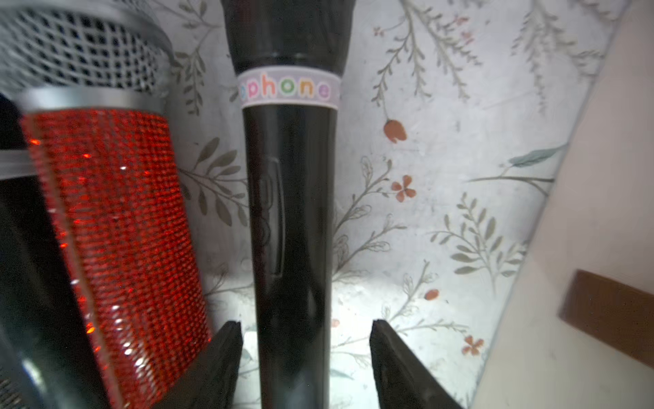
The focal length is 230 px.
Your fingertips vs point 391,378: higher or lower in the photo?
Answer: higher
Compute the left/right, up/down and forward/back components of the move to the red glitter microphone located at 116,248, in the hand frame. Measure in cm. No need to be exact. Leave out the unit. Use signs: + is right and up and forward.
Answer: -6, 4, 0
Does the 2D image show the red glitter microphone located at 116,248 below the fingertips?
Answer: no
